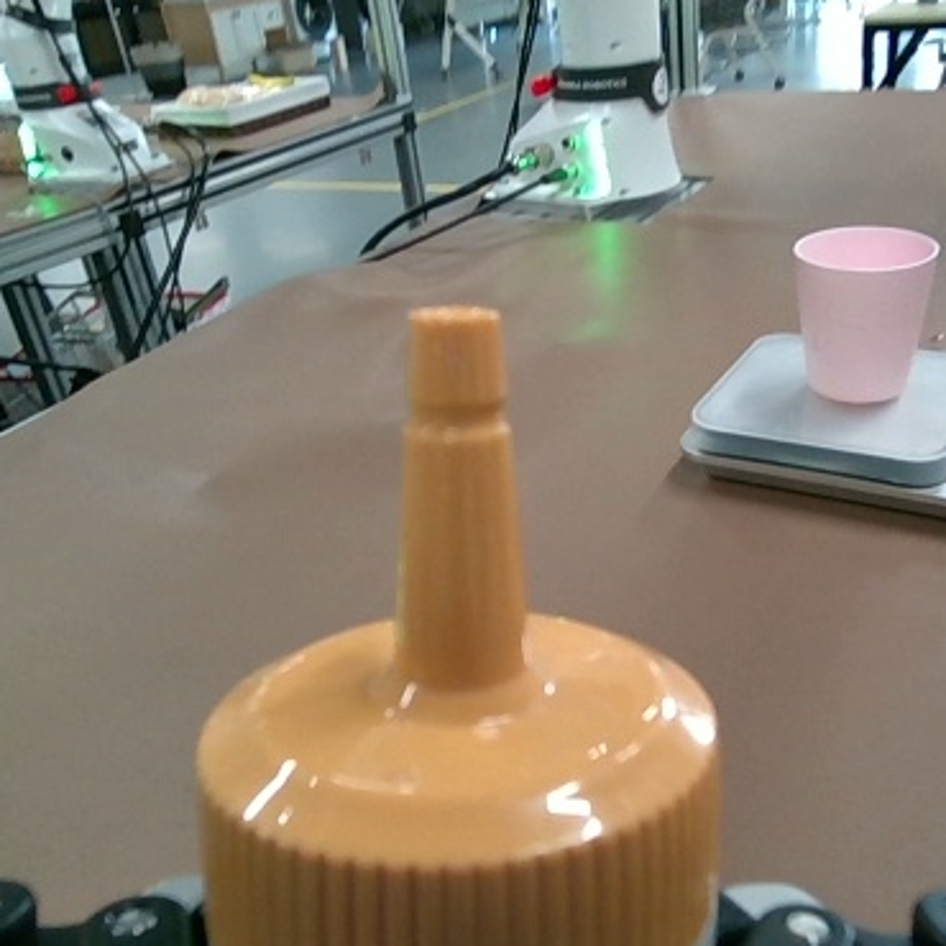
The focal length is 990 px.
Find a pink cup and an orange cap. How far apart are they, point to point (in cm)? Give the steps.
Pink cup: pixel (862, 277), depth: about 51.0 cm
Orange cap: pixel (461, 801), depth: about 8.1 cm
Offset across the image: about 20.4 cm
Depth offset = 51.0 - 8.1 = 42.9 cm
Distance = sqrt(offset across the image^2 + depth offset^2) = sqrt(20.4^2 + 42.9^2) = 47.5 cm
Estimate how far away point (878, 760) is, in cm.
38.1
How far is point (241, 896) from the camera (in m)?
0.085
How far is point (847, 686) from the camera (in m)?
0.419
